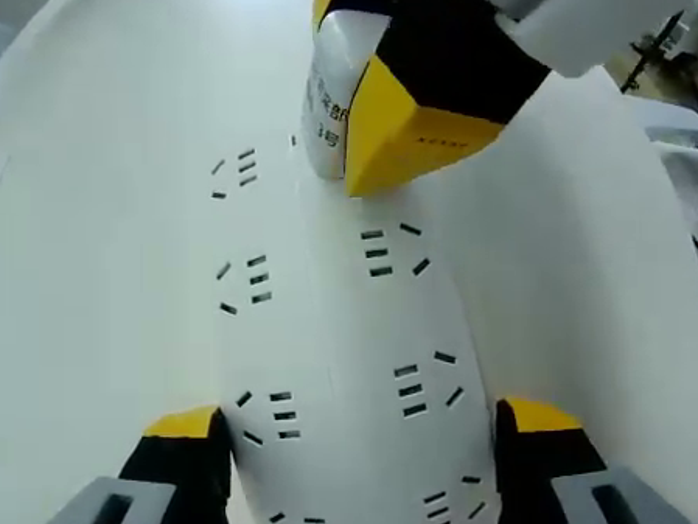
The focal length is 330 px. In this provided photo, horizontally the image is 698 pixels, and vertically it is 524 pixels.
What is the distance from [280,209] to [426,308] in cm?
5.9

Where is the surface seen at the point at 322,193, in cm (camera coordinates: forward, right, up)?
(11.1, -0.9, 2.3)

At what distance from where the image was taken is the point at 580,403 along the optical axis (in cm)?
11.2

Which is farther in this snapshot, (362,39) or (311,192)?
(311,192)

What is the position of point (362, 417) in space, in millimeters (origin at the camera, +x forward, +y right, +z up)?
(89, 4, -46)

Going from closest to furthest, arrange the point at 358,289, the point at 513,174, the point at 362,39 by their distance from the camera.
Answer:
the point at 362,39, the point at 358,289, the point at 513,174

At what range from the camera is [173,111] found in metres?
0.170

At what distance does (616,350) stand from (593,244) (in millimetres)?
55

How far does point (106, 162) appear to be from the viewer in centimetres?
16.3

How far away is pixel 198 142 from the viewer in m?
0.160

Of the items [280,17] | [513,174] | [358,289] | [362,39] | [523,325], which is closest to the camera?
[362,39]

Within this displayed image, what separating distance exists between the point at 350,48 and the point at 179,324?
0.417 feet

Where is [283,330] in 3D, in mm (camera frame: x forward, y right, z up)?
(99, -20, -21)

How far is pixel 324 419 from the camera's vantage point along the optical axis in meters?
0.090

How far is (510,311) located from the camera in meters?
0.127

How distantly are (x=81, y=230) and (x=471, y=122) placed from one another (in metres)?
0.208

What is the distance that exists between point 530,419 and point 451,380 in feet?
0.096

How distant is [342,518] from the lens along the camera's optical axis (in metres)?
0.079

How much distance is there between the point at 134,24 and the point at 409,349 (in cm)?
39.1

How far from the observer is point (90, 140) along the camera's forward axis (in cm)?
17.1

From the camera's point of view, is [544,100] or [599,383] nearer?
[599,383]

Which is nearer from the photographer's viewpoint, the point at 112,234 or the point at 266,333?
the point at 266,333

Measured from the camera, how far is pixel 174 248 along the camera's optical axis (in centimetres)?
14.2
